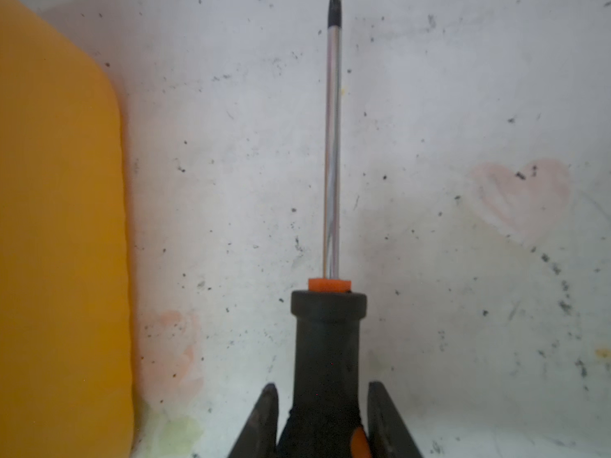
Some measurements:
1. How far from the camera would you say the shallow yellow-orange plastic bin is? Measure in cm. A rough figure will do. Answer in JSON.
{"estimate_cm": 10}
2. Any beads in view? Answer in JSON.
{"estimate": false}
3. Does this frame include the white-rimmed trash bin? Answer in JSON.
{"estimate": false}
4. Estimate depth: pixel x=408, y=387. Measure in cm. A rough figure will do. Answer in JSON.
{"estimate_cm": 11}
